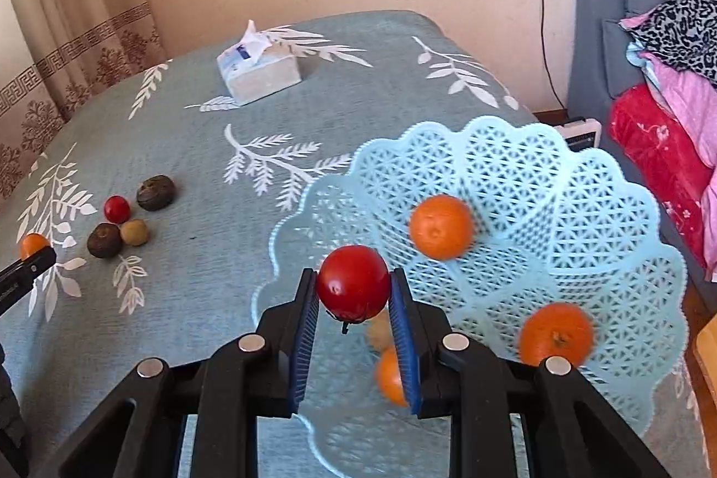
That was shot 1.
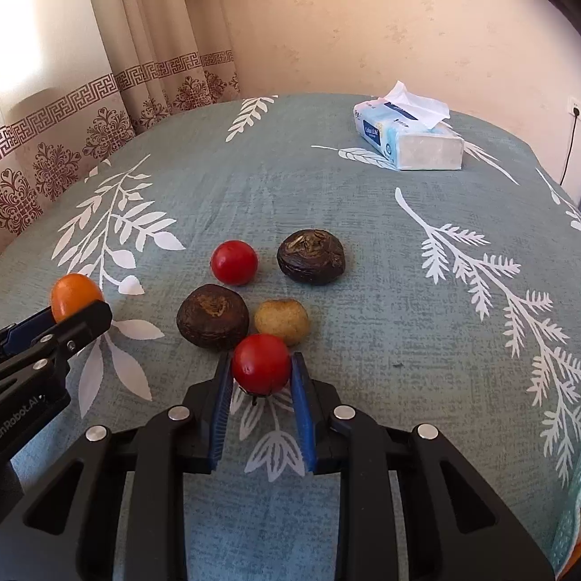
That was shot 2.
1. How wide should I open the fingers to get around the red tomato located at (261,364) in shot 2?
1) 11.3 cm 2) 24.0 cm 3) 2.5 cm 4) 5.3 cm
3
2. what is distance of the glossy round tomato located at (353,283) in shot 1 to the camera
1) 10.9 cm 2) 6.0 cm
1
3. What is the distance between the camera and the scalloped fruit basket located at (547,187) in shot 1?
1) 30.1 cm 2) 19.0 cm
2
